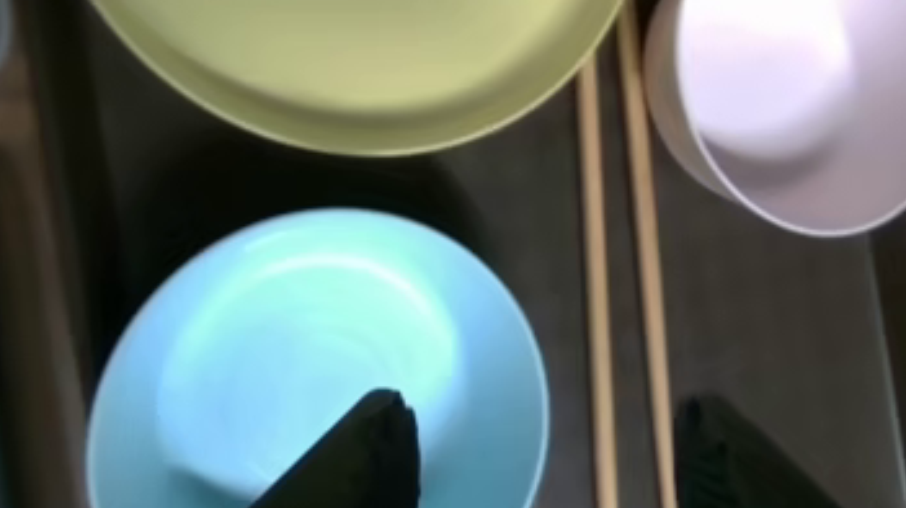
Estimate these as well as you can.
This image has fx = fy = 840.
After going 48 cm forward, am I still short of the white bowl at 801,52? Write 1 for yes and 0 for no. 0
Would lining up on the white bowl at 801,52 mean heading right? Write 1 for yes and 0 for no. 1
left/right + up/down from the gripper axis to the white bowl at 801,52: 10.3 cm right and 4.3 cm down
